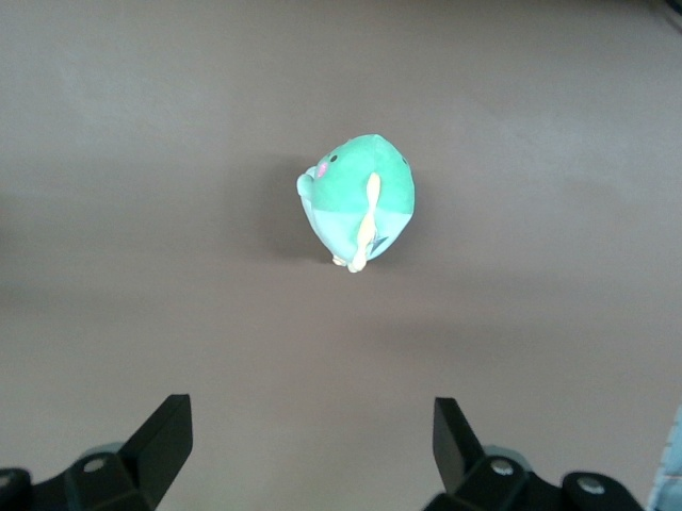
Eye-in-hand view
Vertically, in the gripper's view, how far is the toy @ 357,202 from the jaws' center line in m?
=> Up by 0.084 m.
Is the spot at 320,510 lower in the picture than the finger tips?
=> Yes.
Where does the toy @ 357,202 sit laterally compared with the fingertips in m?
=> Right by 0.026 m.
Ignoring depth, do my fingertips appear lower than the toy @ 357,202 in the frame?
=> Yes.
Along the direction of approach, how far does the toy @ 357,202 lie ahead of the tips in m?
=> 0.226 m.
